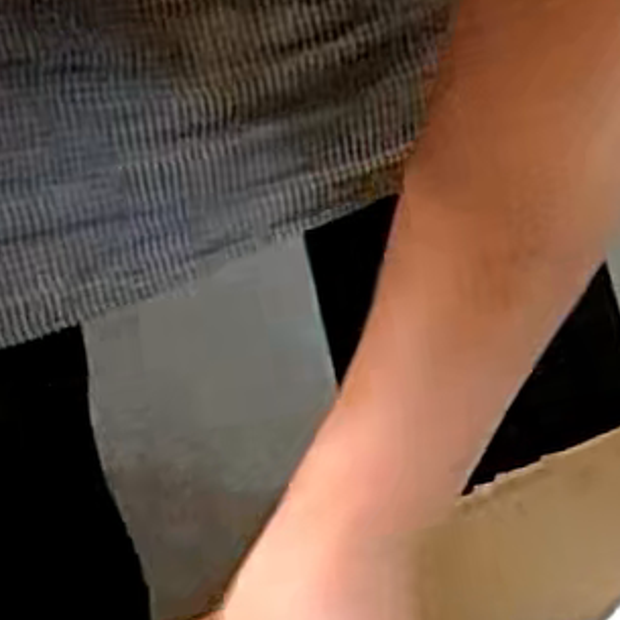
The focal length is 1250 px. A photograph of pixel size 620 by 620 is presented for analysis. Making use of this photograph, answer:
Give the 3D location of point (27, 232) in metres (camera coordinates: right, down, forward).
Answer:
(-0.125, -0.034, 0.554)

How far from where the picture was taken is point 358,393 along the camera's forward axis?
1.321ft

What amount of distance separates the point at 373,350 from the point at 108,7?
0.756ft

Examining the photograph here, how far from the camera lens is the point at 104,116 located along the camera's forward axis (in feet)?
1.829

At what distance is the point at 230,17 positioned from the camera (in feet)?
1.842

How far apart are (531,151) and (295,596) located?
15.4cm

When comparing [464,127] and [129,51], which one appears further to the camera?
[129,51]

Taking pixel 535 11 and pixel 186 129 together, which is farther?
pixel 186 129

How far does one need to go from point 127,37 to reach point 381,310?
215 millimetres

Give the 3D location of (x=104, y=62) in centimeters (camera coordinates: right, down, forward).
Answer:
(-9.0, -10.8, 55.3)

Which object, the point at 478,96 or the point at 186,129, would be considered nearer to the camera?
the point at 478,96

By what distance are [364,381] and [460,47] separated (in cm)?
10.8

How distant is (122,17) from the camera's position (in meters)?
0.552

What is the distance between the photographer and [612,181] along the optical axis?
38.5cm

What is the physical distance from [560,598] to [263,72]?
1.271 feet

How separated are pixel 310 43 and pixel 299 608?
279 mm

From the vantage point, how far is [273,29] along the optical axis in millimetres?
565

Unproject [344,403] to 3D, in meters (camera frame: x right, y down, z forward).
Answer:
(0.011, 0.030, 0.404)

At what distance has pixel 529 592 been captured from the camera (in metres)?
0.759

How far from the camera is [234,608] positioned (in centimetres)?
39.3

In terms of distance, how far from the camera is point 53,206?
21.90 inches
